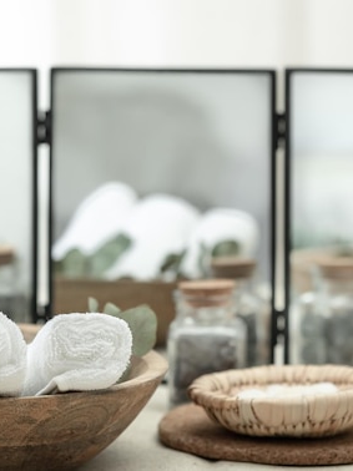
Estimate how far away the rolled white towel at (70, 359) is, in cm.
126.0
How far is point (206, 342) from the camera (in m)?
1.506
